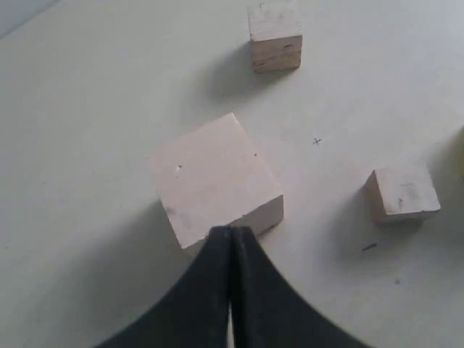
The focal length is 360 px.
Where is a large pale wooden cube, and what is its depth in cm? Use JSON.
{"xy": [215, 179], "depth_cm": 26.1}
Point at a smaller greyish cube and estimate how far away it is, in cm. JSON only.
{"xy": [402, 191], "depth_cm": 28.1}
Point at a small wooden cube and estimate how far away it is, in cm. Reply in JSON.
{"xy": [274, 36], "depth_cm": 35.2}
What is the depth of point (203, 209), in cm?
25.3
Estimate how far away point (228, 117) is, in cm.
28.3
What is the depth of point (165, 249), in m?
0.327
